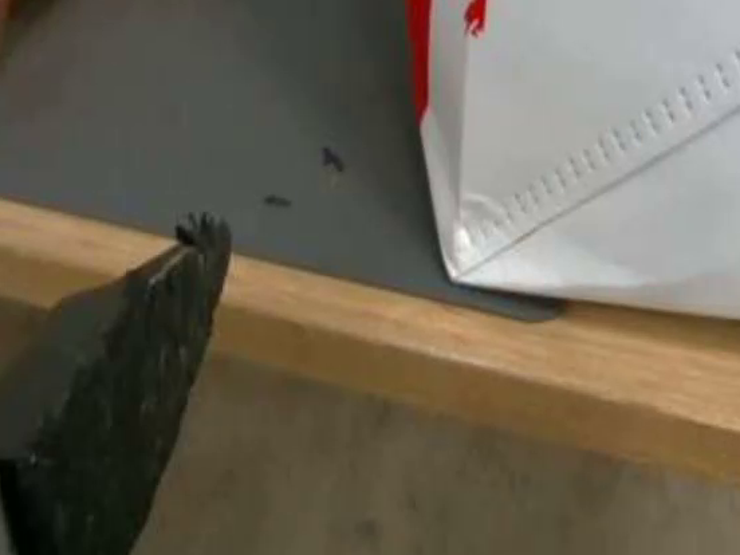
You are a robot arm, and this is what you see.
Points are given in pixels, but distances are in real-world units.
The distance from pixel 118,228 to pixel 333,459 is 86.2 centimeters.
The estimated distance from pixel 0,122 to pixel 601,502 is 95.7 centimeters.
Looking through the camera, pixel 38,535 is about 8.0 centimeters away.
The segment joining pixel 38,535 and pixel 422,388 has a length of 14.9 centimeters.
From the viewpoint of this photo, pixel 333,459 is 107.6 centimeters away.
